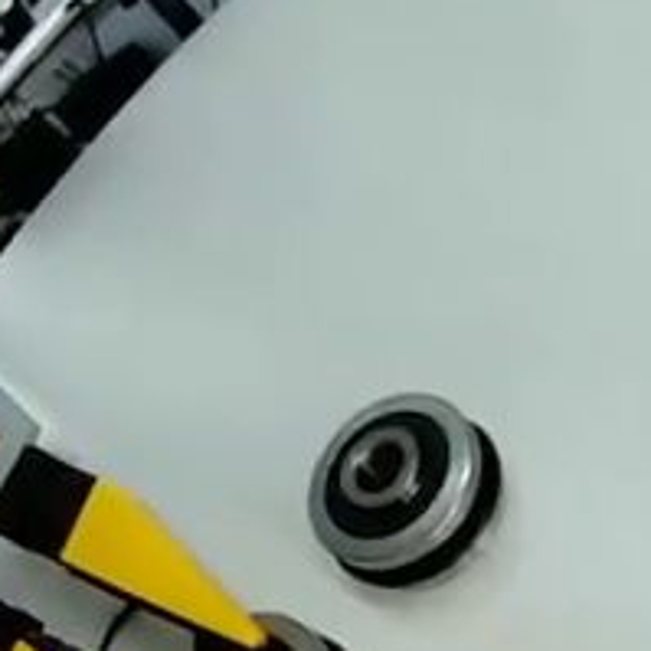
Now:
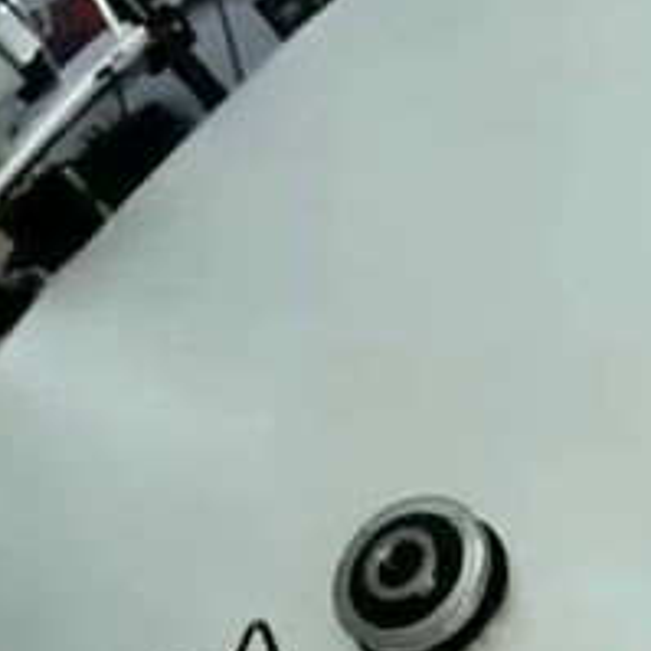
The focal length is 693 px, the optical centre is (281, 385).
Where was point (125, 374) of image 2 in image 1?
[100, 299]
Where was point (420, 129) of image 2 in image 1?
[397, 38]
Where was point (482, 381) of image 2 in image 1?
[465, 279]
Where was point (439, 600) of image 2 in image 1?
[424, 506]
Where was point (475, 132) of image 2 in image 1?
[454, 38]
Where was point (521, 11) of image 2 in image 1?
out of view
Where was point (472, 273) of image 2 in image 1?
[453, 172]
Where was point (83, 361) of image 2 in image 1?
[59, 291]
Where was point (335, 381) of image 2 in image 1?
[311, 288]
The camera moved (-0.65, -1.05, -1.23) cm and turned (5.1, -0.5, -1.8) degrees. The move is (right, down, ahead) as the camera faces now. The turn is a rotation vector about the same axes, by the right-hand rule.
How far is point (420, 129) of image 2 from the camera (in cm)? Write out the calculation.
Match in image 1: (397, 38)
Lens distortion: too large to triangulate
Depth by eye ≈ 36.1 cm
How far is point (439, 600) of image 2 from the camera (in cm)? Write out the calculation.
Match in image 1: (424, 506)
Lens distortion: too large to triangulate
Depth by eye ≈ 15.2 cm
